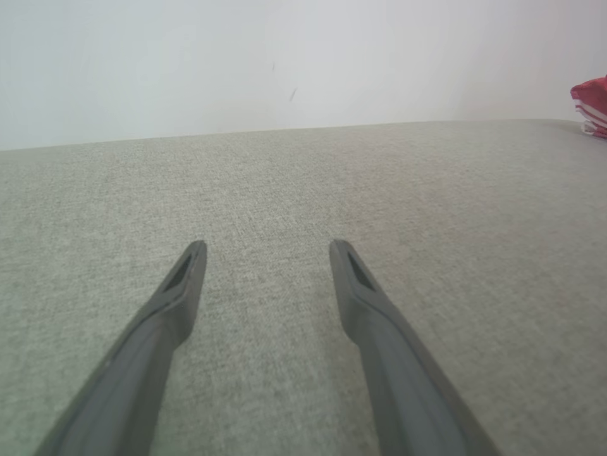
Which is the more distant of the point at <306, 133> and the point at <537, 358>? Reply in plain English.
The point at <306, 133> is more distant.
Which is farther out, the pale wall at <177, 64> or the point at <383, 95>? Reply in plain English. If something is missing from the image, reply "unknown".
Probably the point at <383, 95>.
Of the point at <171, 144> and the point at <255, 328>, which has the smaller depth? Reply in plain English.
Should be the point at <255, 328>.
